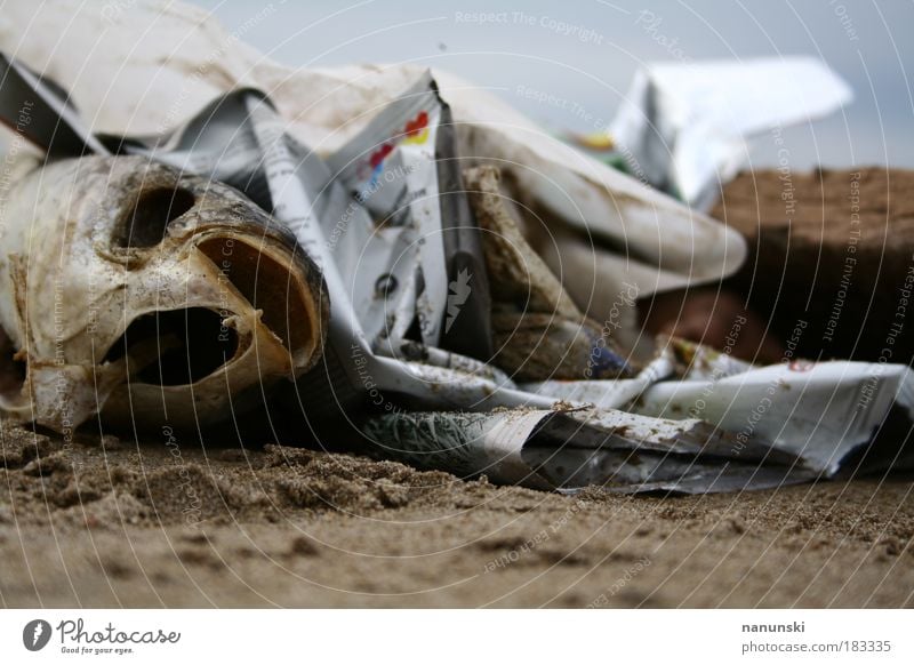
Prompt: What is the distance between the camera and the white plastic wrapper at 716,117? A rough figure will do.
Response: It's about 75 cm away.

